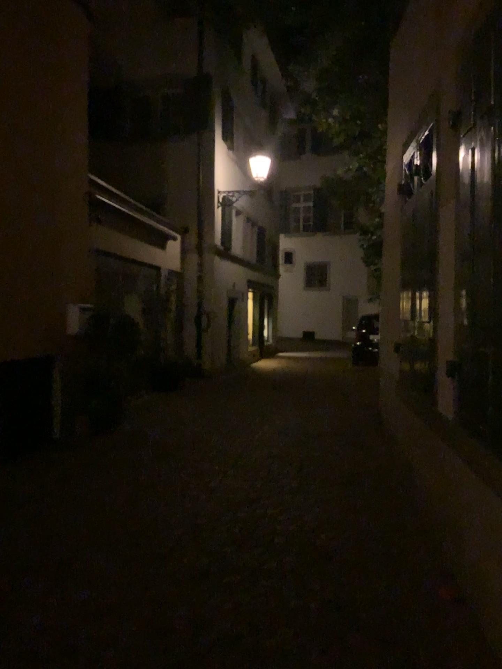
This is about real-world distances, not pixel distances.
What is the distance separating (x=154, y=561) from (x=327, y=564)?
104 centimetres

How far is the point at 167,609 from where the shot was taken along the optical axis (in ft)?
9.53

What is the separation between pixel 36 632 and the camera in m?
2.66

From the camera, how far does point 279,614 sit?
9.35ft

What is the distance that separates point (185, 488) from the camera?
4754 mm

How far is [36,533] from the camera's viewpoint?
3740mm

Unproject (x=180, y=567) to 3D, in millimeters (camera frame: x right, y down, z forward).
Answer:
(-415, 1432, 3350)

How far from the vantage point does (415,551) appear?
3.53m

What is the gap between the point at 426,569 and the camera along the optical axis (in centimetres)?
329

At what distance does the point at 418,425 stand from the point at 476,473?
135cm

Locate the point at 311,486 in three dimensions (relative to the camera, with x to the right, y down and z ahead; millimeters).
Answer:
(527, 1369, 4836)

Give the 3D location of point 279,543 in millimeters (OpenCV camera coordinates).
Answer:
(196, 1420, 3684)

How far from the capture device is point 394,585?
3115 mm

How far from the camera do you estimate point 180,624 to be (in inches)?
109
